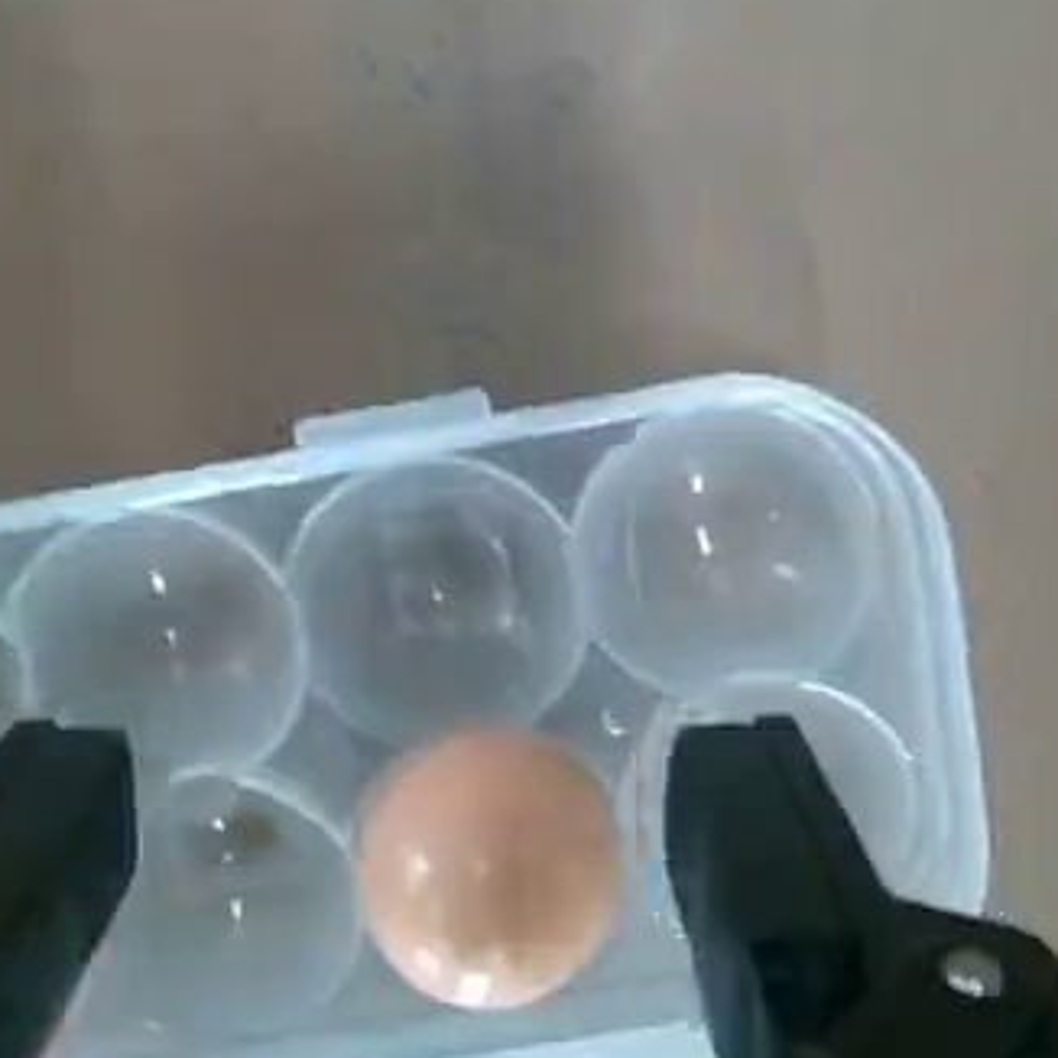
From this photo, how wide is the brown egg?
4.1 cm.
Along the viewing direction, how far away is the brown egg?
19.1 cm.
